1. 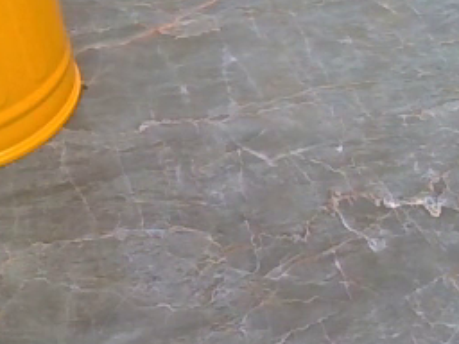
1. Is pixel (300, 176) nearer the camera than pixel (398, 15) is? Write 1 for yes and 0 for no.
1
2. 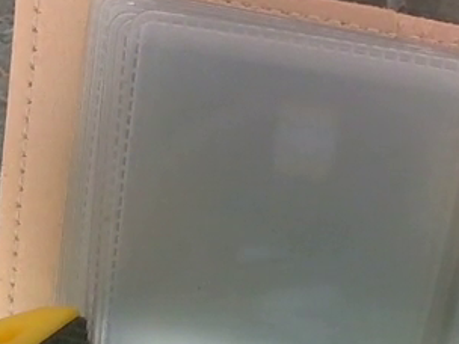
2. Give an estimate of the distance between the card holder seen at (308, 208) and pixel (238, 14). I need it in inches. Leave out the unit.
1.2
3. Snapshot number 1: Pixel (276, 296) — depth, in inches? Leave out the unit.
8.3
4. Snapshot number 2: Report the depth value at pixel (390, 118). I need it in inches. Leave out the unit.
3.3
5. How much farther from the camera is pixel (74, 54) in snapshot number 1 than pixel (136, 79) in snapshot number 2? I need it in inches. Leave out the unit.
8.7
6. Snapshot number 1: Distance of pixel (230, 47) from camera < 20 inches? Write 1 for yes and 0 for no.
1
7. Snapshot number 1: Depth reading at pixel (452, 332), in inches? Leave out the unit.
7.8
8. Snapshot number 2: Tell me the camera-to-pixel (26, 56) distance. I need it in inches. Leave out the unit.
3.9
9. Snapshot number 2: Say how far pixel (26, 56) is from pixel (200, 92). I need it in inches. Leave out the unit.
1.3
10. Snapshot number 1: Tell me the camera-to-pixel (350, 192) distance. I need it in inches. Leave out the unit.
9.5
